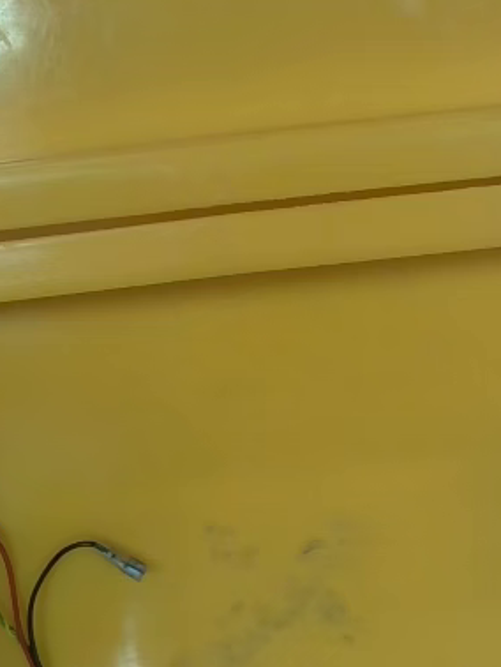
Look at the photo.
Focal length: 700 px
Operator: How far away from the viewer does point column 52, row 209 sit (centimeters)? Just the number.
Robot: 17.7
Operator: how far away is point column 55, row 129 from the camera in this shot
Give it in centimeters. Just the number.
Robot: 23.6
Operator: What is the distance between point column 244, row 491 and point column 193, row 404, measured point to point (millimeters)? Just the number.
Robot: 38
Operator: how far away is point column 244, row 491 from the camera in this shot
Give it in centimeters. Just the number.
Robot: 26.0
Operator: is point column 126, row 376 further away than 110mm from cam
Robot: Yes.
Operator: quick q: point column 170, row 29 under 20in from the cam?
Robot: Yes.
